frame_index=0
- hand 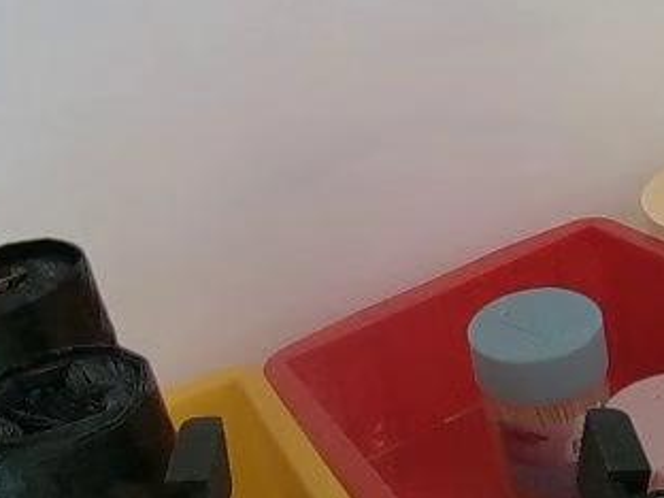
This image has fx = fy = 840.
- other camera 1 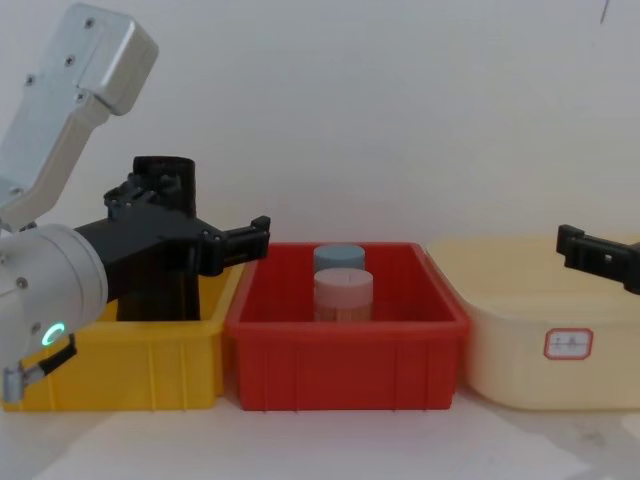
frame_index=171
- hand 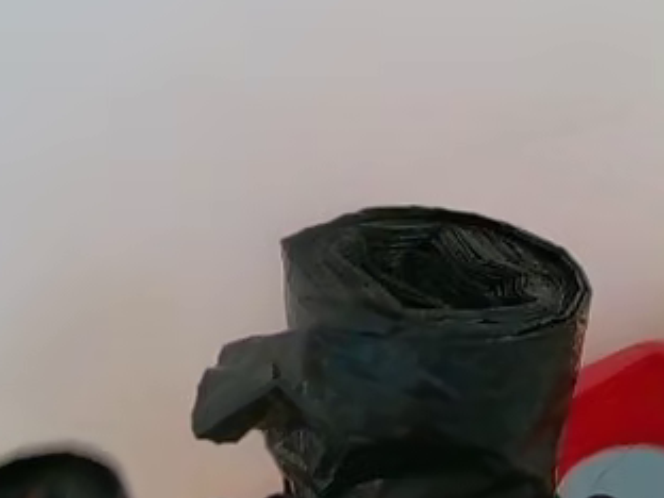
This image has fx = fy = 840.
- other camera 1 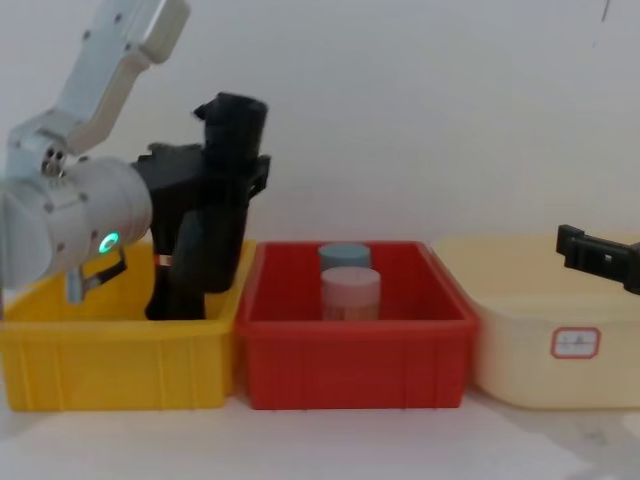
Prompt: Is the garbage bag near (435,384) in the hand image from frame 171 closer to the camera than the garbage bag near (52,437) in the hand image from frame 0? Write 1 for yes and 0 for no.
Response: 1

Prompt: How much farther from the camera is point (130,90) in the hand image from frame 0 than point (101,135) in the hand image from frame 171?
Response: 6.9 cm

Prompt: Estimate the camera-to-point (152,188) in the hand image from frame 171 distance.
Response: 28.7 cm

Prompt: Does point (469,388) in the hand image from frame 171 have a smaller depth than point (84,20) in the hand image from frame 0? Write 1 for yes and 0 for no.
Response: 1

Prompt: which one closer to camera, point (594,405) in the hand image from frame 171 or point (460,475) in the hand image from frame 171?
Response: point (460,475) in the hand image from frame 171

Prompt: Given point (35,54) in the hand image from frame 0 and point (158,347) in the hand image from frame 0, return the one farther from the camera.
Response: point (158,347) in the hand image from frame 0

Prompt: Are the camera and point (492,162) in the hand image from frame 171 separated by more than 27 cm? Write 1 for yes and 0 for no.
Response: 1

